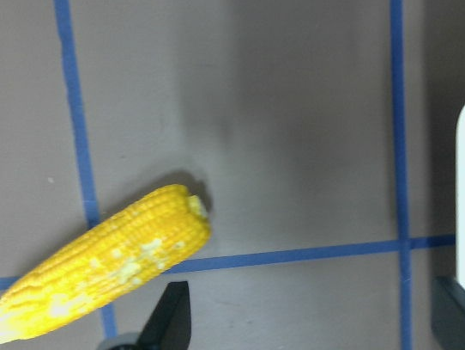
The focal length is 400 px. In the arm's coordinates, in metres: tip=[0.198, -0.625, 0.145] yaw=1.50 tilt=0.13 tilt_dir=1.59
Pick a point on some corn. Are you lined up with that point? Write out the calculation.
Corn: at (163, 229)
Going straight down, the gripper lands at: (268, 199)
Offset right in the picture ≈ -0.074 m
Offset up in the picture ≈ -0.006 m
Picture right, in the arm's axes = (cos(yaw), sin(yaw)) = (cos(1.50), sin(1.50)) = (0.071, 0.997)
Picture up, in the arm's axes = (-sin(yaw), cos(yaw)) = (-0.997, 0.071)
Move = offset right × picture right + offset up × picture up = -0.074 × (0.071, 0.997) + (-0.006) × (-0.997, 0.071) = (0.001, -0.074) m
New position = tip + move = (0.198, -0.625) + (0.001, -0.074) = (0.199, -0.699) m
Length of the move = √(0.001² + (-0.074)²) = 0.074 m
Lined up (within 0.02 m)? 0.074 ≥ 0.02, so no
